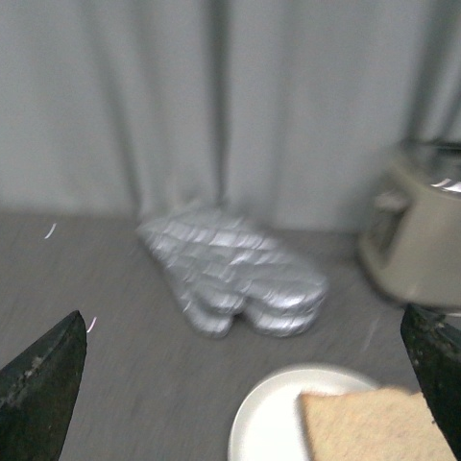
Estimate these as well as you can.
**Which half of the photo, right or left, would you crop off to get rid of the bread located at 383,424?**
Right

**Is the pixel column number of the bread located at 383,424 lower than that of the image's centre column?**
No

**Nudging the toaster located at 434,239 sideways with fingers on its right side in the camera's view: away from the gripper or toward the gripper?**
Toward the gripper

